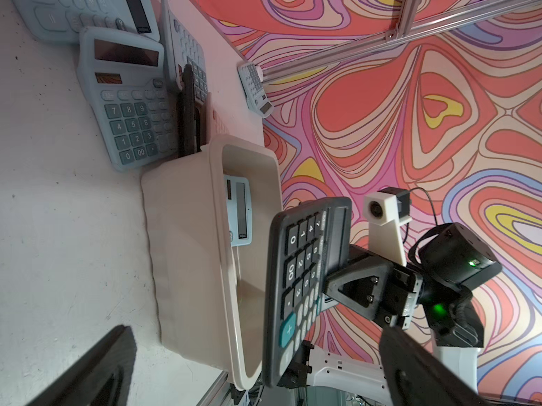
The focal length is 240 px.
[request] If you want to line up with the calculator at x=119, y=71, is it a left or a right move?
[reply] left
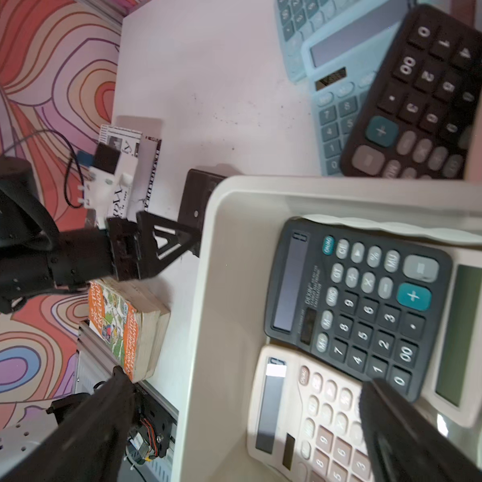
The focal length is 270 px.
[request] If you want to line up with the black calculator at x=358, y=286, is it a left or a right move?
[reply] right
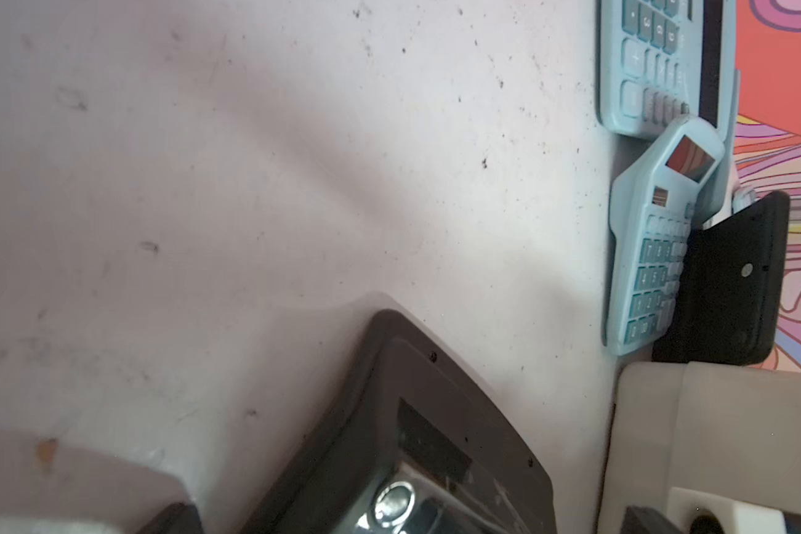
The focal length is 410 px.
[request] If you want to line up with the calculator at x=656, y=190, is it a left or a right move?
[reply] right
